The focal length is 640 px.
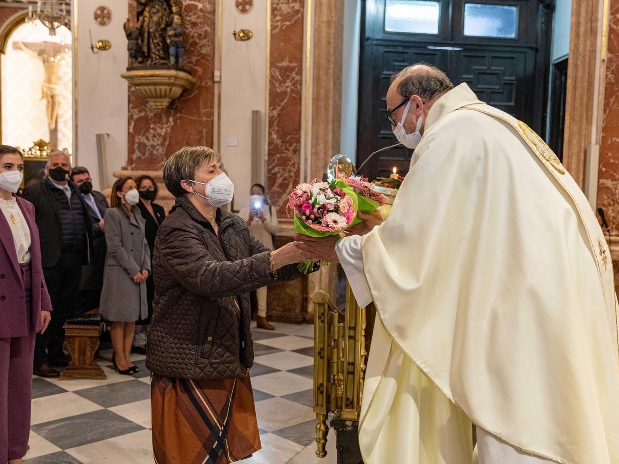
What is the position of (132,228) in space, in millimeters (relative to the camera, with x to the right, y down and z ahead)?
(-1489, -29, 5435)

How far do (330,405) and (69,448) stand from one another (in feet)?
5.90

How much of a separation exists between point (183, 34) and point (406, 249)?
683cm

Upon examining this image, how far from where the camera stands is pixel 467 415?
1.90 meters

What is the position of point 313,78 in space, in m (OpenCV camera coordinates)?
(0.05, -1.85, 7.79)

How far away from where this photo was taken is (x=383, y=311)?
79.8 inches

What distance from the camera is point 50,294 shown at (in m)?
5.33

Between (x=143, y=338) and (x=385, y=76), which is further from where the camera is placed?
(x=385, y=76)

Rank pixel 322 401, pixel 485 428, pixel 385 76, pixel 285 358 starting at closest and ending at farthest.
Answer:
pixel 485 428
pixel 322 401
pixel 285 358
pixel 385 76

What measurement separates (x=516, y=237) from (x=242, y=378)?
46.6 inches

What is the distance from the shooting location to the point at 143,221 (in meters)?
5.62

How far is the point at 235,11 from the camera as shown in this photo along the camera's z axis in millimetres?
8130

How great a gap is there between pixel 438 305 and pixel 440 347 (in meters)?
0.13

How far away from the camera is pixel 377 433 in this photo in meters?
2.06

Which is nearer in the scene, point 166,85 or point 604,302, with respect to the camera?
point 604,302

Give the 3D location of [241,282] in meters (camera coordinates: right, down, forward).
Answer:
(-0.23, 0.17, 2.19)

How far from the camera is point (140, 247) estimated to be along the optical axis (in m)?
5.46

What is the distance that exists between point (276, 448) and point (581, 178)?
5234 mm

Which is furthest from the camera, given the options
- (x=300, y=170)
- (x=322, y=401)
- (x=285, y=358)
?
(x=300, y=170)

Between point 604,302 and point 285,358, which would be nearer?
point 604,302

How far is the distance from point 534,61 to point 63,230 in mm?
8220

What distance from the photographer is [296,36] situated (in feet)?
25.8

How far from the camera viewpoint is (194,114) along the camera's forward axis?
833cm
